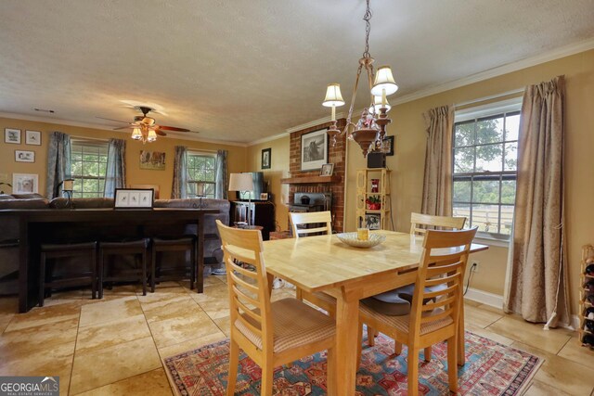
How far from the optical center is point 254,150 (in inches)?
272

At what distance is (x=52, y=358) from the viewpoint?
169 cm

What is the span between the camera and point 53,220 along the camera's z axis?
2391mm

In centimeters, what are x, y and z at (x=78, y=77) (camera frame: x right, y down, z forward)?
(-248, -137, 307)

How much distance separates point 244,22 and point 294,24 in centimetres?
37

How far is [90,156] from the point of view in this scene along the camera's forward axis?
5.48 m

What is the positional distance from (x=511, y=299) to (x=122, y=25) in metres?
4.03

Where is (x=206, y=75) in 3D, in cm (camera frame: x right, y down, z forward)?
(-99, -134, 296)

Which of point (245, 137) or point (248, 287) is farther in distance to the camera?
point (245, 137)

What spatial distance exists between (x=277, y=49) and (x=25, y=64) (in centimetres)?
262

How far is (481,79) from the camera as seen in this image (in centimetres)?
278

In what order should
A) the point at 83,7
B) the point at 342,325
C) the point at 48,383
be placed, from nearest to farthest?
the point at 342,325 < the point at 48,383 < the point at 83,7

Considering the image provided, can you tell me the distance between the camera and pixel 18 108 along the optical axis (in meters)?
4.36

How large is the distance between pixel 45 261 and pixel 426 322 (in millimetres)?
3092

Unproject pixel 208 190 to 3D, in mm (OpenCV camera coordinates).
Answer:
(-2214, -185, 6758)

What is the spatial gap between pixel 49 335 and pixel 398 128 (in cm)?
398

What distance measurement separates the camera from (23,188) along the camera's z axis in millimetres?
4797

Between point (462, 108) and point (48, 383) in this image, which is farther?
point (462, 108)

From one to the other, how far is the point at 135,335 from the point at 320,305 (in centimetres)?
145

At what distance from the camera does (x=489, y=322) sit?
2354mm

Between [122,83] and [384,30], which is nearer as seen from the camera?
[384,30]

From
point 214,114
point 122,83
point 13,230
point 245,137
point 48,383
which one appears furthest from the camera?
point 245,137

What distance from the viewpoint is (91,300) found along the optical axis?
2600mm
